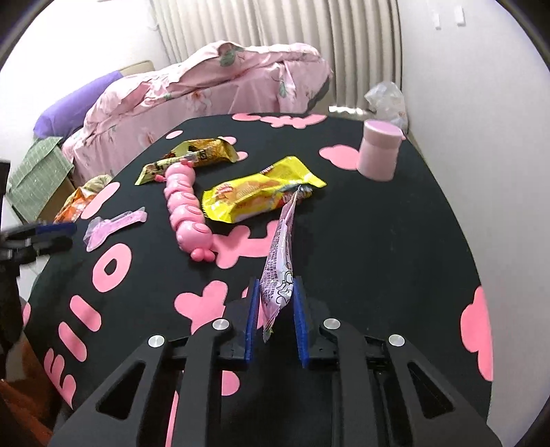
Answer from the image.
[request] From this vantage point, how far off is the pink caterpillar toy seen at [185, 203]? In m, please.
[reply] approximately 0.187 meters
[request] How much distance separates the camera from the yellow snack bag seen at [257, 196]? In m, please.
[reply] approximately 0.192 meters
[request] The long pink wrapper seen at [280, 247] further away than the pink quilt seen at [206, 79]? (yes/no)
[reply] no
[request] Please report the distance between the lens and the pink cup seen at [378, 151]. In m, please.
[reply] approximately 0.216 meters
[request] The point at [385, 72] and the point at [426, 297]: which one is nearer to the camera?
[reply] the point at [426, 297]
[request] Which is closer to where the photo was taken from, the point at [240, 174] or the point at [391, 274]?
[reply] the point at [391, 274]
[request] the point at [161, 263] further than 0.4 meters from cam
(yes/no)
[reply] no
